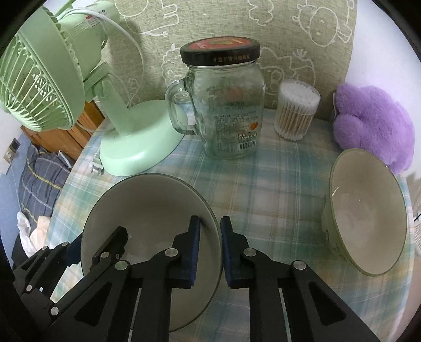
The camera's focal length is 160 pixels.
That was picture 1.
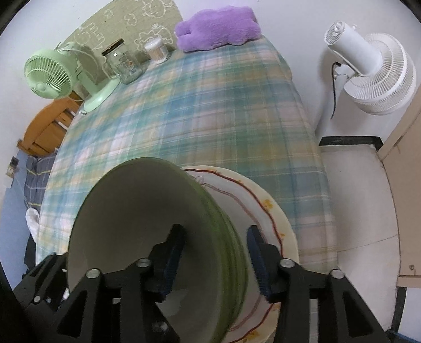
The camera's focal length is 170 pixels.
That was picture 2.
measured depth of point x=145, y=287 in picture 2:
6.1 cm
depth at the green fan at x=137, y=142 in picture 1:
22.4 cm
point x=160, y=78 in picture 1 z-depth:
24.9 cm
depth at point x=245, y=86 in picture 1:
12.1 cm
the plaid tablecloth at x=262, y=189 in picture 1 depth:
18.2 cm
